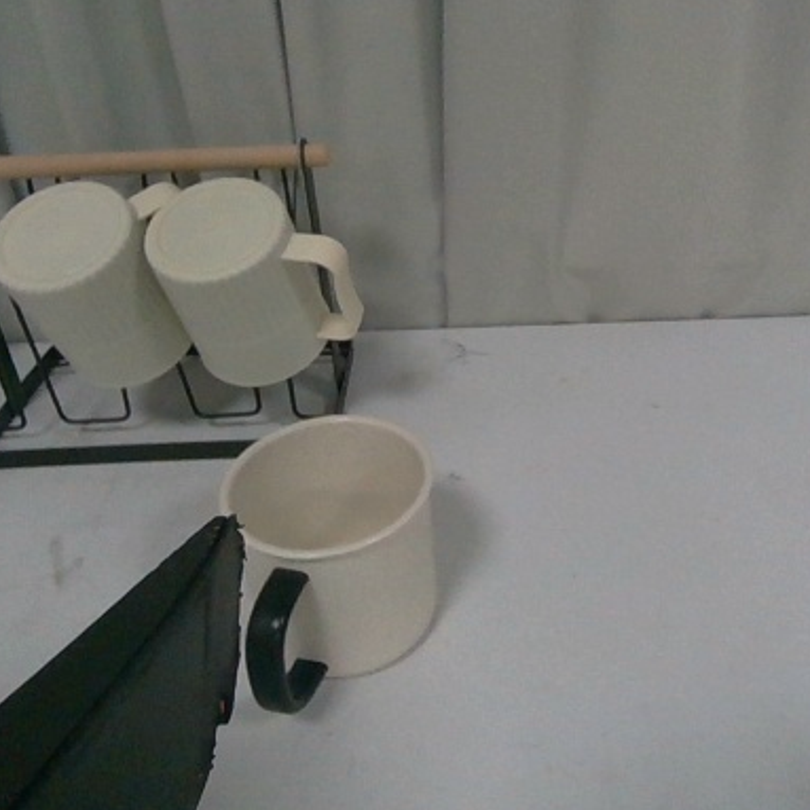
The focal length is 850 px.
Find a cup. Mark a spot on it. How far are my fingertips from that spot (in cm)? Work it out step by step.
Where the fingertips would meet: pixel (549, 520), depth ≈ 10.0 cm
Cup: pixel (328, 495), depth ≈ 43.3 cm
Ahead = object depth - fingertip depth = 43.3 - 10.0 = 33.3 cm
Right of the fingertips ≈ -8.7 cm
Down from the fingertips ≈ 6.2 cm
Straight-line distance = √(ahead² + right² + down²) = √(33.3² + (-8.7)² + 6.2²) = 35.0 cm
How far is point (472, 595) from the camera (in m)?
0.428
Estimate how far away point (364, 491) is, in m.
0.431
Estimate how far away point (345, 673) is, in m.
0.387
